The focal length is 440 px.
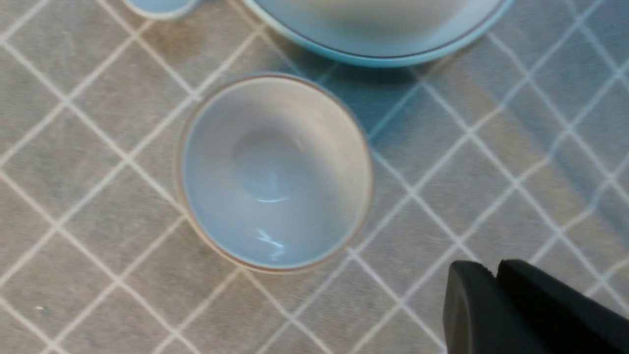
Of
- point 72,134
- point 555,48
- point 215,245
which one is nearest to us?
point 215,245

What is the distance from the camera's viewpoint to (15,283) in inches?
8.74

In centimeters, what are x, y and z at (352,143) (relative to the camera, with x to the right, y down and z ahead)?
(1.5, -1.6, 17.8)

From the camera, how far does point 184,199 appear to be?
157 millimetres

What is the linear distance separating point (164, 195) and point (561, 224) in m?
0.225

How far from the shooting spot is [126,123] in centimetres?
22.5

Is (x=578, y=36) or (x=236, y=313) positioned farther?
(x=578, y=36)

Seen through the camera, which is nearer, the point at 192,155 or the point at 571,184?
the point at 192,155

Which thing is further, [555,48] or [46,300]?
[555,48]

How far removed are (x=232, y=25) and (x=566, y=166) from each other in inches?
8.07

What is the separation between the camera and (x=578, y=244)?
0.865 ft

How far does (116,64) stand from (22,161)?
66mm

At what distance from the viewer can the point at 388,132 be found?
24.5cm

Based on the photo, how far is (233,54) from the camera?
0.231 metres

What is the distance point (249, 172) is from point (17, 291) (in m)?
0.129

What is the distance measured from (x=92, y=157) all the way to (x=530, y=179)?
9.42 inches

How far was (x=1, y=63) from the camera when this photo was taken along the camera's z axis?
0.705 ft

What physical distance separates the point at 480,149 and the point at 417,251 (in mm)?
68

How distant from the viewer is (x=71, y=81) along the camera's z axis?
8.67 inches

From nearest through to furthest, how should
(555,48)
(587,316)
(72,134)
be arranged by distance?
(587,316)
(72,134)
(555,48)

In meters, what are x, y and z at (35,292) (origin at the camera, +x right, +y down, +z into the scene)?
(-0.141, 0.055, 0.224)

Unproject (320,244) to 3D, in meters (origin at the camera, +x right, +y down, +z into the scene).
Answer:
(0.002, 0.025, 0.179)

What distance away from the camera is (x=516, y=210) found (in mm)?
257
